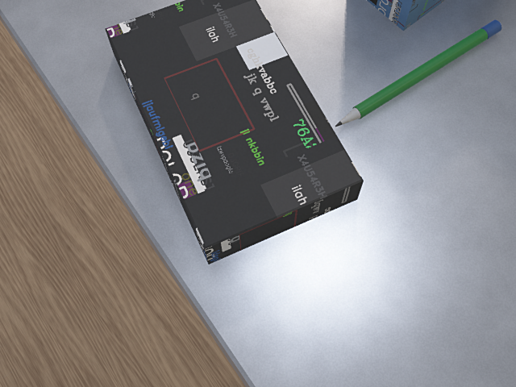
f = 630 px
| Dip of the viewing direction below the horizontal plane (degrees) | 65 |
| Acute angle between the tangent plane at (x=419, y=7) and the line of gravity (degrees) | 0 |
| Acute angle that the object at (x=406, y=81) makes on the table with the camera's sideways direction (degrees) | 35 |
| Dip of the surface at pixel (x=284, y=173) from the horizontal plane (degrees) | 0 |
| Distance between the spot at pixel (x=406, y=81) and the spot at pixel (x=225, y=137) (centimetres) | 11.1 |
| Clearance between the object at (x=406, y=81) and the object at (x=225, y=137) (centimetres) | 0.9 |
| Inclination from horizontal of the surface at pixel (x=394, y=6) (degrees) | 90 |
